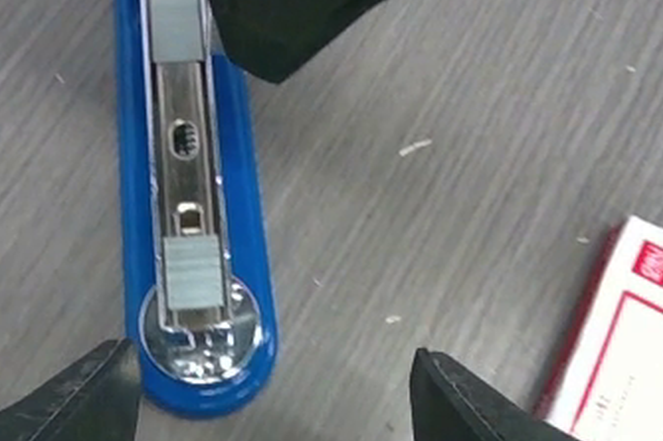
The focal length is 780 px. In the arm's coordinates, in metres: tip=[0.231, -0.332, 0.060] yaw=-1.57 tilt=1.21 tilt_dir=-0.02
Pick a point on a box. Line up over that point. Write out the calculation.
Box: at (642, 382)
Spot straight below the gripper: (264, 395)
Error right in the picture ~ 0.090 m
Error up in the picture ~ 0.003 m
Picture right, in the arm's axes = (cos(yaw), sin(yaw)) = (cos(-1.57), sin(-1.57)) = (0.001, -1.000)
Picture up, in the arm's axes = (-sin(yaw), cos(yaw)) = (1.000, 0.001)
Move = error right * picture right + error up * picture up = 0.090 * (0.001, -1.000) + 0.003 * (1.000, 0.001) = (0.003, -0.090) m
New position = tip + move = (0.231, -0.332) + (0.003, -0.090) = (0.234, -0.422) m
Length of the move = sqrt(0.003**2 + (-0.090)**2) = 0.090 m
Lined up before moving (within 0.02 m)? 0.090 >= 0.02, so no
